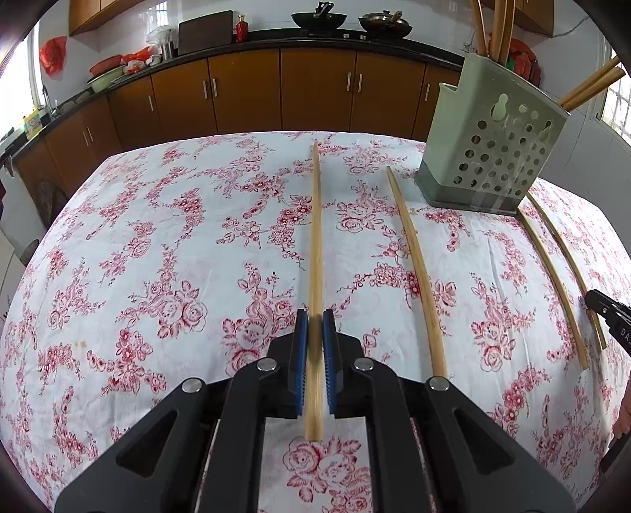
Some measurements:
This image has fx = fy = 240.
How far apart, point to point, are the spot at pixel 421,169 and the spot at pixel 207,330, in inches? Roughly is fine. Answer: 9 inches
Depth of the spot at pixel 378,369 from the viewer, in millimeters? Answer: 74 millimeters
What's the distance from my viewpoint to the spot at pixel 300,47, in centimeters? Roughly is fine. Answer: 85 centimeters
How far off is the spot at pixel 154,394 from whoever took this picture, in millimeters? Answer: 94 millimeters
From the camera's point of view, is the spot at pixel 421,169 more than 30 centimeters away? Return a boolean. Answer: false
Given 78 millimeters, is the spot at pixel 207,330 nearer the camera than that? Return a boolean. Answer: false
